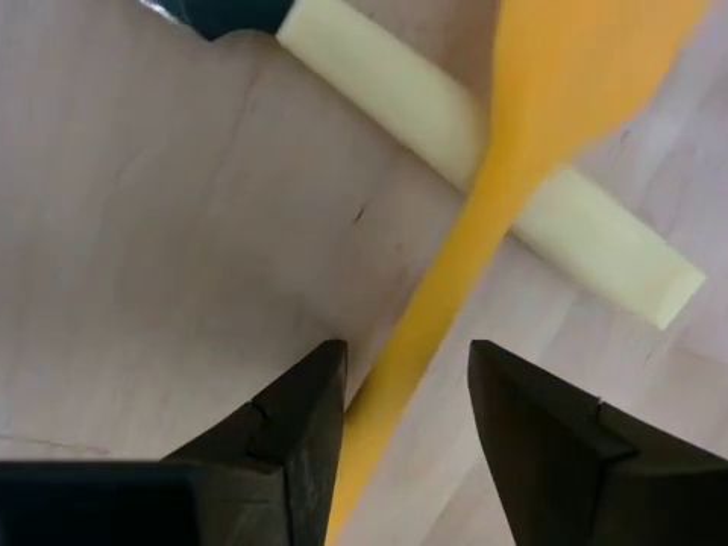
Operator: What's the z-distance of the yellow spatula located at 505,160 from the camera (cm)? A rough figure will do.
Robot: Approx. 10 cm
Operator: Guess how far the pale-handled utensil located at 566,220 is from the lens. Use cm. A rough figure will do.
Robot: Approx. 10 cm
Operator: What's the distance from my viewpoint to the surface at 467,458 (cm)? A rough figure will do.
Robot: Approx. 13 cm
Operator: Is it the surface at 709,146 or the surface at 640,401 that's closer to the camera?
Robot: The surface at 709,146
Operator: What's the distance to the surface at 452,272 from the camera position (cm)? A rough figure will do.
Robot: Approx. 10 cm
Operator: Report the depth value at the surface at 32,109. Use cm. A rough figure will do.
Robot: Approx. 8 cm
